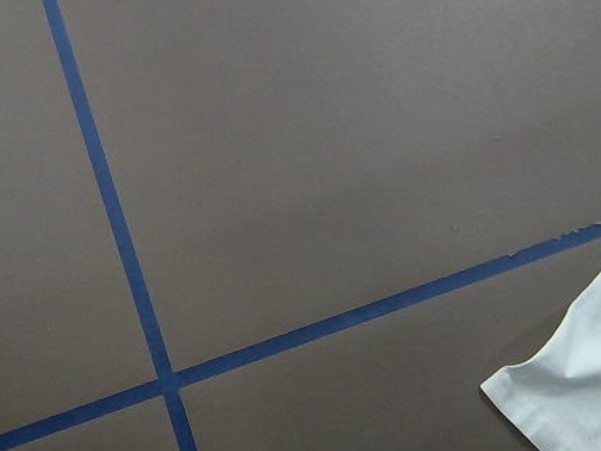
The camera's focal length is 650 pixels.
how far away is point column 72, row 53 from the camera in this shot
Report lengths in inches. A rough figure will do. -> Estimated at 18 in.
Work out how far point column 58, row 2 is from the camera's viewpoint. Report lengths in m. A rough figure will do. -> Approximately 0.46 m.
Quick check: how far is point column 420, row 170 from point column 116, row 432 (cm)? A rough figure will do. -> Looks like 26 cm.
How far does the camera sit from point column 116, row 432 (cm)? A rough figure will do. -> 39 cm.
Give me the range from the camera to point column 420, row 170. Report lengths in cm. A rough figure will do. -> Estimated at 44 cm.
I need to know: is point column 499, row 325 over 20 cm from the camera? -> yep
